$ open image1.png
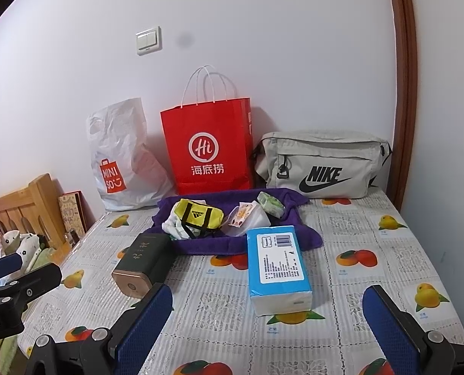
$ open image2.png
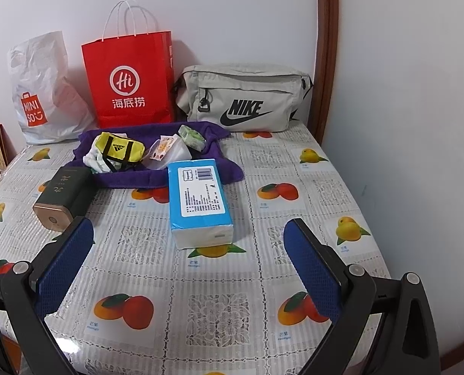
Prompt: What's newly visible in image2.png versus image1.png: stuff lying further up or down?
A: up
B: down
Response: B

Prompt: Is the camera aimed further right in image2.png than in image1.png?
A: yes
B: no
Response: A

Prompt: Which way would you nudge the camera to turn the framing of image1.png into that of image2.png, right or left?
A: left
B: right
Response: B

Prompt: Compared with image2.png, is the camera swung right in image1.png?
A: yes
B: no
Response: B

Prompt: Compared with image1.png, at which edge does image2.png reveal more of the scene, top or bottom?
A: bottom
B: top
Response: A

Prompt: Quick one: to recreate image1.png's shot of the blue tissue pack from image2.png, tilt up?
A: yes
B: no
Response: A

